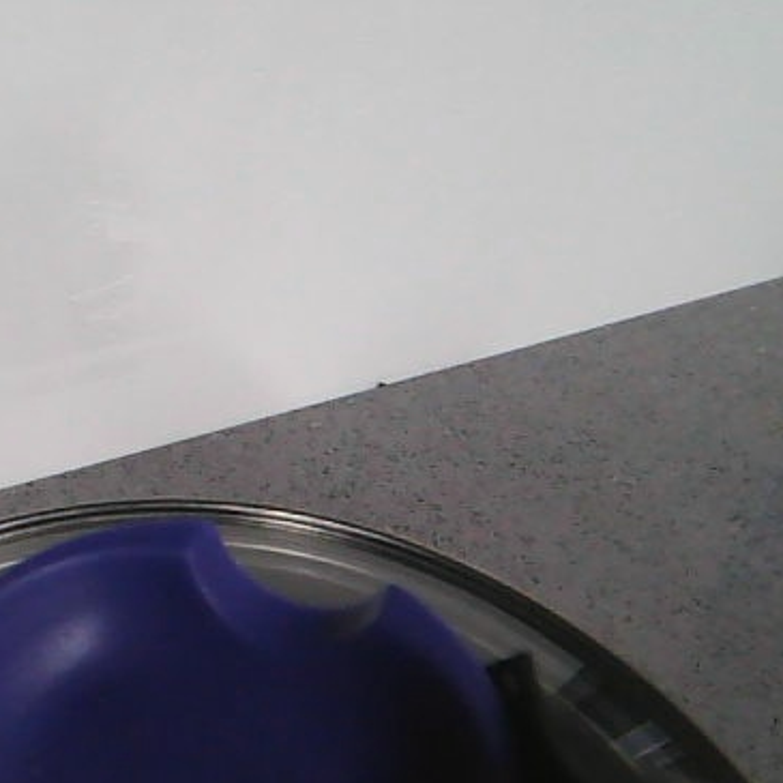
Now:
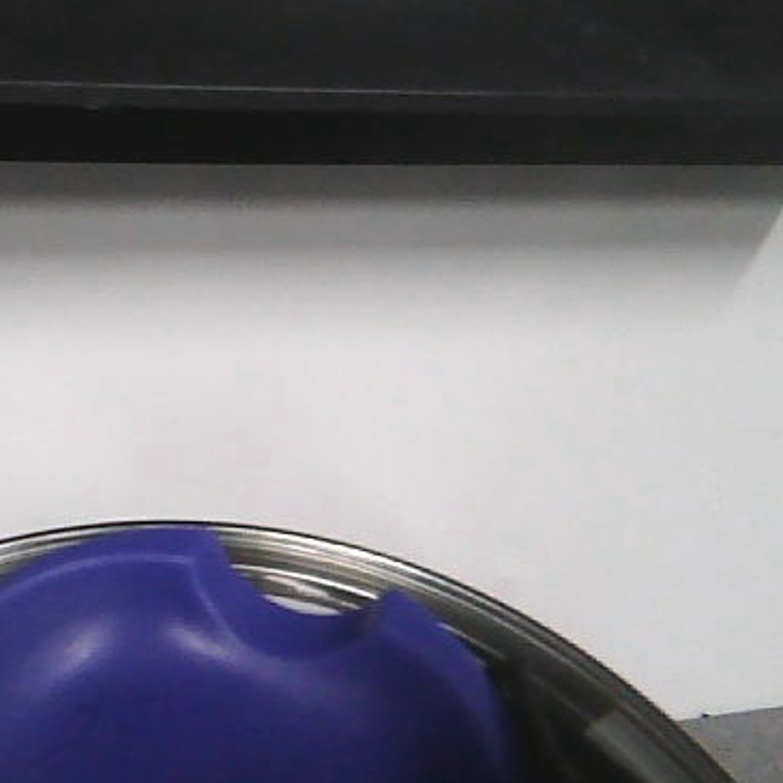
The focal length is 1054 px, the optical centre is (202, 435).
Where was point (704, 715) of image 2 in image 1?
[381, 382]
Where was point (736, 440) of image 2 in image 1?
[385, 27]
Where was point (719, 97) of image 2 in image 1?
out of view
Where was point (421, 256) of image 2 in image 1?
out of view
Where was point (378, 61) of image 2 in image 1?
out of view
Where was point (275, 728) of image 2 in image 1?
moved
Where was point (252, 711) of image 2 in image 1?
moved
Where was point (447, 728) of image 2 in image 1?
on the gripper
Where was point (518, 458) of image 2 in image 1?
[104, 62]
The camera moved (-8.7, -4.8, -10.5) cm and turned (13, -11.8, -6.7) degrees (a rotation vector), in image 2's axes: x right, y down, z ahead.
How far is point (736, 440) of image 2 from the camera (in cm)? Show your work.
Same point in image 1: (385, 27)
Lens distortion: small
With the camera's turn undone = (385, 27) rotated by (-13, 11.8, 6.7) degrees = (637, 304)
Shift in y = 304 − 440 = -136 px
Pixels from centre = 304 − 435 = -131 px
Depth = (focal length × move down − pixels from centre × move ahead) ÷ shift = (1054 × (-4.8) − (-131) × (-10.5)) ÷ (-136) = (-5059.2 − 1375.5) ÷ (-136) = -6434.7 ÷ (-136) = 47.3 cm
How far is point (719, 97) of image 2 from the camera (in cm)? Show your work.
Same point in image 1: out of view, so can't triangulate
Estimated depth ≈ 33.3 cm
